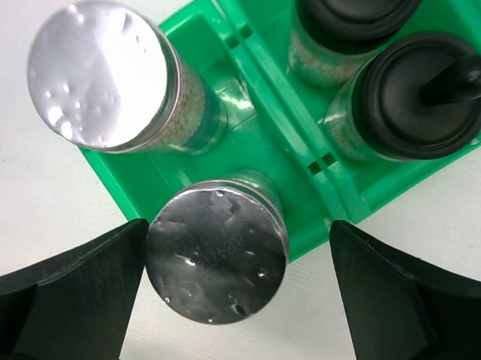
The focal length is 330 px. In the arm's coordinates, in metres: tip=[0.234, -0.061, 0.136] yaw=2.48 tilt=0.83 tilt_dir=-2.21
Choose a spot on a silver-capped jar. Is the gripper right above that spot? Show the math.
Silver-capped jar: pixel (113, 88)
Going straight down, the gripper lands at: (239, 225)
Error right in the picture ≈ -0.046 m
Error up in the picture ≈ 0.056 m
Picture right, in the arm's axes = (cos(yaw), sin(yaw)) = (cos(2.48), sin(2.48)) = (-0.789, 0.614)
Picture up, in the arm's axes = (-sin(yaw), cos(yaw)) = (-0.614, -0.789)
Move = error right × picture right + error up × picture up = -0.046 × (-0.789, 0.614) + 0.056 × (-0.614, -0.789) = (0.002, -0.072) m
New position = tip + move = (0.234, -0.061) + (0.002, -0.072) = (0.236, -0.133) m
Distance to move = √(0.002² + (-0.072)²) = 0.072 m
Lined up (within 0.02 m)? 0.072 ≥ 0.02, so no
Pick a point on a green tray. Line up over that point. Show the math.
Green tray: pixel (263, 141)
Going straight down, the gripper lands at: (239, 225)
Error right in the picture ≈ 0.012 m
Error up in the picture ≈ 0.048 m
Picture right, in the arm's axes = (cos(yaw), sin(yaw)) = (cos(2.48), sin(2.48)) = (-0.789, 0.614)
Picture up, in the arm's axes = (-sin(yaw), cos(yaw)) = (-0.614, -0.789)
Move = error right × picture right + error up × picture up = 0.012 × (-0.789, 0.614) + 0.048 × (-0.614, -0.789) = (-0.039, -0.031) m
New position = tip + move = (0.234, -0.061) + (-0.039, -0.031) = (0.195, -0.092) m
Distance to move = √((-0.039)² + (-0.031)²) = 0.050 m
Lined up to begin with (within 0.02 m)? 0.050 ≥ 0.02, so no
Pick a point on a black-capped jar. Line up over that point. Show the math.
Black-capped jar: pixel (418, 104)
Going straight down, the gripper lands at: (239, 225)
Error right in the picture ≈ 0.084 m
Error up in the picture ≈ 0.057 m
Picture right, in the arm's axes = (cos(yaw), sin(yaw)) = (cos(2.48), sin(2.48)) = (-0.789, 0.614)
Picture up, in the arm's axes = (-sin(yaw), cos(yaw)) = (-0.614, -0.789)
Move = error right × picture right + error up × picture up = 0.084 × (-0.789, 0.614) + 0.057 × (-0.614, -0.789) = (-0.101, 0.007) m
New position = tip + move = (0.234, -0.061) + (-0.101, 0.007) = (0.133, -0.054) m
Distance to move = √((-0.101)² + 0.007²) = 0.101 m
Lined up to begin with (within 0.02 m)? 0.101 ≥ 0.02, so no
